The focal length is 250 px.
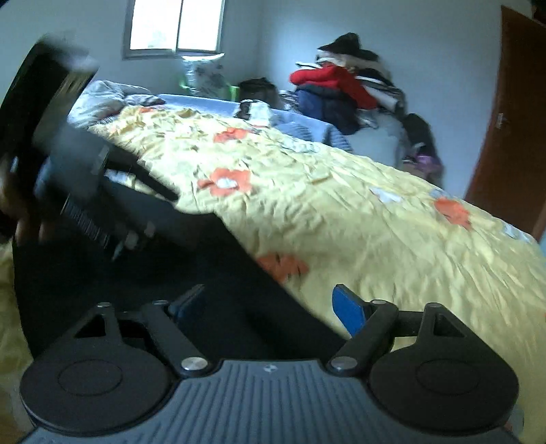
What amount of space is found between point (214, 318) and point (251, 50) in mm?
3262

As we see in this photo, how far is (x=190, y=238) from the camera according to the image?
25.2cm

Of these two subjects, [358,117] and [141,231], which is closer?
[141,231]

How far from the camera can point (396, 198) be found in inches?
16.53

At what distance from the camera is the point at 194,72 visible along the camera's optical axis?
200.7 cm

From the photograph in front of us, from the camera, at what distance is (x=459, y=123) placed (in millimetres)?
1603

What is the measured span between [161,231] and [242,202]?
0.457 ft

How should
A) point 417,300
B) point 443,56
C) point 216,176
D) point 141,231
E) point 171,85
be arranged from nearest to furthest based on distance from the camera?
point 141,231 → point 417,300 → point 216,176 → point 443,56 → point 171,85

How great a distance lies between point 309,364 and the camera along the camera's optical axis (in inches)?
2.19

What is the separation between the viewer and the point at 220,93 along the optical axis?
2204 mm

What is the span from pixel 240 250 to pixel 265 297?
0.220 ft

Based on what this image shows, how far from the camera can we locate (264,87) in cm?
261.1

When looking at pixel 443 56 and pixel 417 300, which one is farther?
pixel 443 56

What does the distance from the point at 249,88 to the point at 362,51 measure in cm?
132.5

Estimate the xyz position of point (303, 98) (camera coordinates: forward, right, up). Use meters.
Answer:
(1.706, 0.253, 0.957)

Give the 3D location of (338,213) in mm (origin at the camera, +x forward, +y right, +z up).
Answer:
(357, 99, 20)

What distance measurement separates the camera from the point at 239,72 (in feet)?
8.517

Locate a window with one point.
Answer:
(177, 24)
